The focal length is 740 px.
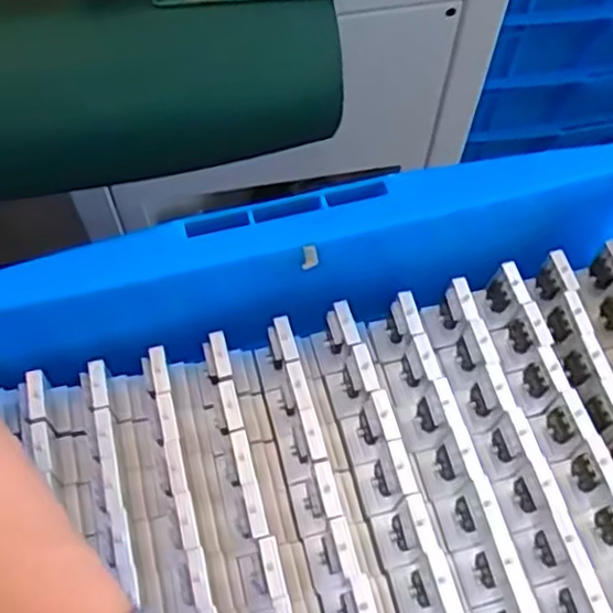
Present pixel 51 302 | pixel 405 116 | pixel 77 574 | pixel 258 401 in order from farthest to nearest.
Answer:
pixel 405 116 > pixel 258 401 > pixel 51 302 > pixel 77 574

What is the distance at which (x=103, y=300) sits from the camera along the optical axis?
367mm

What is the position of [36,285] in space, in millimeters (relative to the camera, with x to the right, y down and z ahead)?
(-130, -11, 355)

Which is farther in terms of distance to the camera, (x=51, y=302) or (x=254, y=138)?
(x=254, y=138)

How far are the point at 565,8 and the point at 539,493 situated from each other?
705 millimetres

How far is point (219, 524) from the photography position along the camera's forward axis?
15.03 inches

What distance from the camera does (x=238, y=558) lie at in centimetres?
37.0

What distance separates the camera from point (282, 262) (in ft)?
1.233

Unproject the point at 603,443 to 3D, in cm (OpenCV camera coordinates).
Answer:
(14.2, 6.4, 36.6)

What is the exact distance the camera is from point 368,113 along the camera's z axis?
0.711 meters

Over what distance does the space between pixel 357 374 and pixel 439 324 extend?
0.073m

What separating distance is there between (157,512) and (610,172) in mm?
296

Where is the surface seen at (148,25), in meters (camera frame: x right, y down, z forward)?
(-0.082, -0.146, 0.369)

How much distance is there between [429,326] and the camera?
0.428 meters

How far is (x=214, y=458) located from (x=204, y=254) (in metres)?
0.108

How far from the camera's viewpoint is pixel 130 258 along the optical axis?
0.363 m

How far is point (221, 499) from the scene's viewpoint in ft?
1.272

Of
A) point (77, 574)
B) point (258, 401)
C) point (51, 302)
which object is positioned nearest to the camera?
point (77, 574)

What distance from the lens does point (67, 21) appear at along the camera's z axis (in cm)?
35.9

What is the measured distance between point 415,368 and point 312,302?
0.063m

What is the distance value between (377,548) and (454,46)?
46.5cm

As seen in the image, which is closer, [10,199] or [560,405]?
[560,405]

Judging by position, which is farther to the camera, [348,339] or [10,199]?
[10,199]
